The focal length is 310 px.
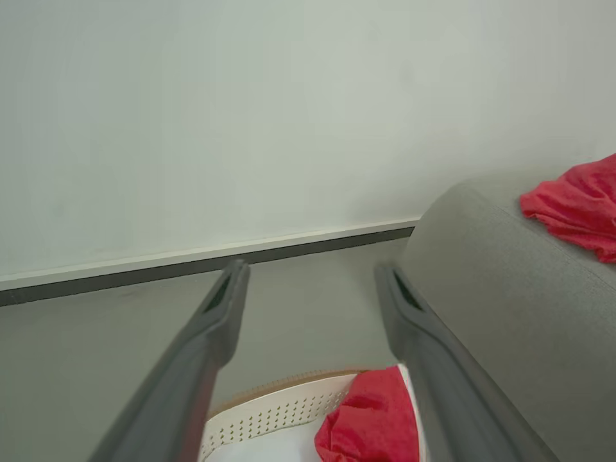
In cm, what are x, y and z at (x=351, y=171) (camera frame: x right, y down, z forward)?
(10.1, -13.8, 72.7)

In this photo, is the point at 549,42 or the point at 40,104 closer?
the point at 40,104

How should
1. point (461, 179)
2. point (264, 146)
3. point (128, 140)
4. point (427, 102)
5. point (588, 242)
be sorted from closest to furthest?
point (588, 242), point (128, 140), point (264, 146), point (427, 102), point (461, 179)

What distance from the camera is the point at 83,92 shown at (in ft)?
1.416

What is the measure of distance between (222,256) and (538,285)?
0.589 metres

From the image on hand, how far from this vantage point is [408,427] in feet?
1.152

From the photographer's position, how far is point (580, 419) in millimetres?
381

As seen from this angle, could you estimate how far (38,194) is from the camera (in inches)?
18.88

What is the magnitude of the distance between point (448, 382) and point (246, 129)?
22.07 inches

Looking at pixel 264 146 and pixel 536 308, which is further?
pixel 264 146

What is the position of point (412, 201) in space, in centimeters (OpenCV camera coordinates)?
(29.7, -8.4, 89.3)

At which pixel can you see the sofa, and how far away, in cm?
(503,321), 46.8 cm

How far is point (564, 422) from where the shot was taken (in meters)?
0.399

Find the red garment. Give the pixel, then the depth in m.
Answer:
(371,417), 0.369 m

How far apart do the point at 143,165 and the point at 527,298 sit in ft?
2.073

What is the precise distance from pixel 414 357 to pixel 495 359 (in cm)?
51.7

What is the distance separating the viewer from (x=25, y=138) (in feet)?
1.416

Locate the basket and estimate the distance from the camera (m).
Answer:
(273, 414), 0.414 m

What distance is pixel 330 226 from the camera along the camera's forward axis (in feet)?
2.669

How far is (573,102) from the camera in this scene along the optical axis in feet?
2.956
